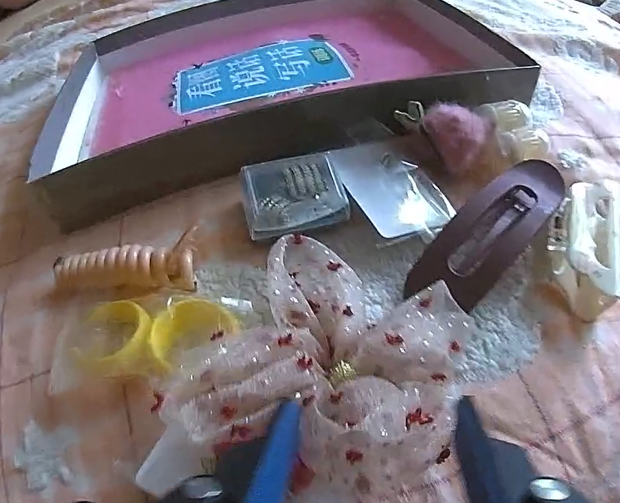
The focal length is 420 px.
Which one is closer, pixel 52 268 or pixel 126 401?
pixel 126 401

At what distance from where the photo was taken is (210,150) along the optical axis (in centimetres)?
20.4

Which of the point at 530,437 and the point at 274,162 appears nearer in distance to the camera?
the point at 530,437

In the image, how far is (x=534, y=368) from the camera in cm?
14.7

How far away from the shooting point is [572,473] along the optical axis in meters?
0.121

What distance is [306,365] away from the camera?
12.8 cm

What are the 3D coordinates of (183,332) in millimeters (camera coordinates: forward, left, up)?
(158, 50, -30)

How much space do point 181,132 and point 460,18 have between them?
9.38 inches

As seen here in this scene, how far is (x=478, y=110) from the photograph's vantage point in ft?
0.692

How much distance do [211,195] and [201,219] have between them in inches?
0.63

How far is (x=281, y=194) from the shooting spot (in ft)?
0.600

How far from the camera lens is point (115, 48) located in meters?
0.335

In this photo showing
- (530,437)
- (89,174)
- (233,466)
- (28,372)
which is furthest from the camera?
(89,174)

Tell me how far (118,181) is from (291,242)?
0.332 feet

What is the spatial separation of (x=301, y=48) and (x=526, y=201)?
8.68 inches

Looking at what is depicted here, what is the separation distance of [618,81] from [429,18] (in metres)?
0.188

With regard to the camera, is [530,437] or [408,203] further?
[408,203]

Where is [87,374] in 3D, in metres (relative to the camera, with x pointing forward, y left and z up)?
(0.156, 0.096, -0.048)

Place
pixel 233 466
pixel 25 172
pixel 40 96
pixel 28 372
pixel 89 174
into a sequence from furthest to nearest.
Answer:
pixel 40 96
pixel 25 172
pixel 89 174
pixel 28 372
pixel 233 466

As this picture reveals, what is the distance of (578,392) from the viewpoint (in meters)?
0.138

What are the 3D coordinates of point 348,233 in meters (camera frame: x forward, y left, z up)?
(0.195, -0.018, 0.008)

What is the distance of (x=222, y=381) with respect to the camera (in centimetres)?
11.9

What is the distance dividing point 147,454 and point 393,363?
99 millimetres
